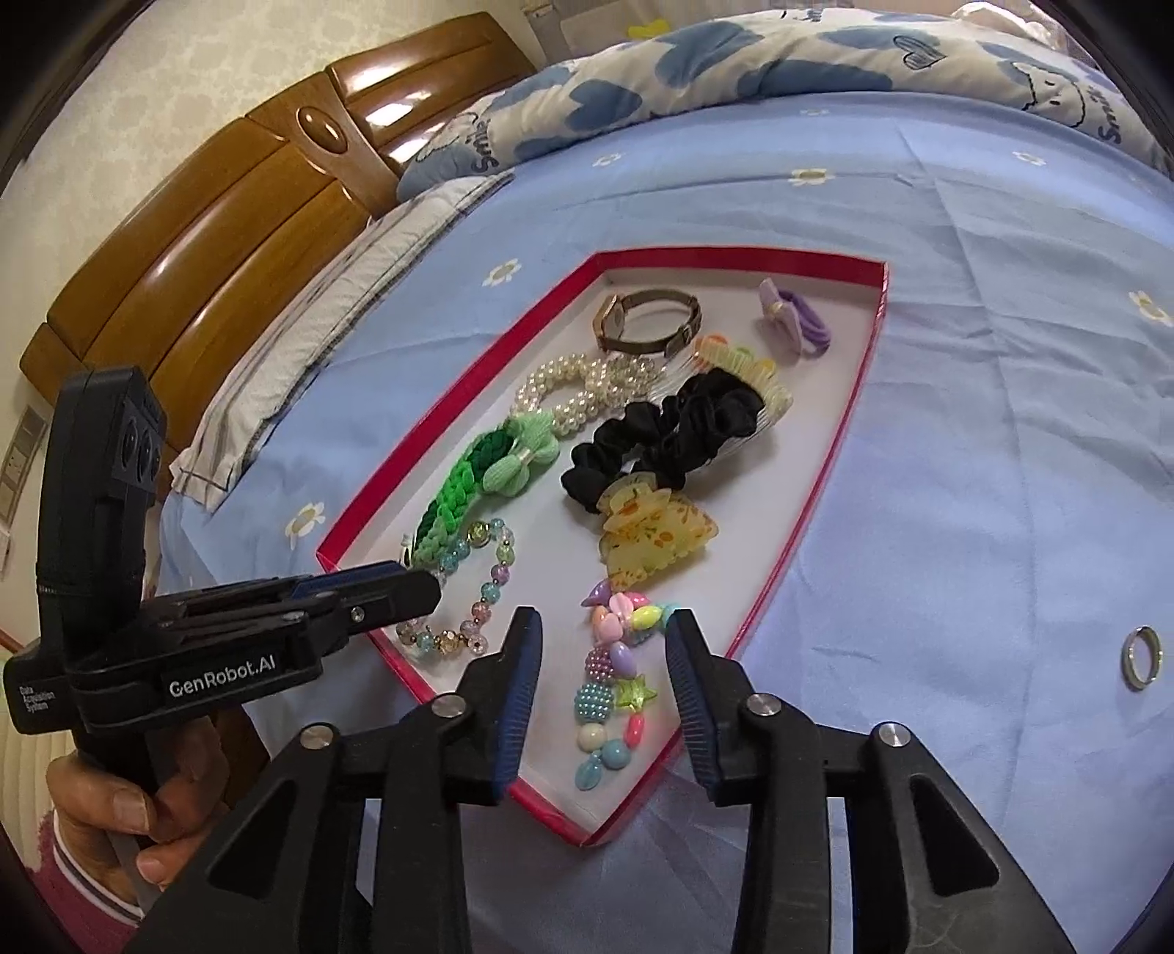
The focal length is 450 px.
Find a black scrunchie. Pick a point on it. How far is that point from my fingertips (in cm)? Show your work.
Where the fingertips would meet: at (601, 628), depth ≈ 12.9 cm
Black scrunchie: at (679, 435), depth ≈ 16.2 cm
Forward = object depth - fingertip depth = 16.2 - 12.9 = 3.3 cm
Right of the fingertips ≈ 2.9 cm
Down from the fingertips ≈ -6.1 cm
Total distance = √(forward² + right² + down²) = √(3.3² + 2.9² + (-6.1)²) = 7.5 cm
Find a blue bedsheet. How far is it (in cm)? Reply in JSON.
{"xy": [984, 551], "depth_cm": 11.6}
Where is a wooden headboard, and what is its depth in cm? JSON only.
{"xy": [295, 210], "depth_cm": 68.8}
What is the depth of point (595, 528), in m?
0.189
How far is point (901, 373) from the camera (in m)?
0.171
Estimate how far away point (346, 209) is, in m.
0.784
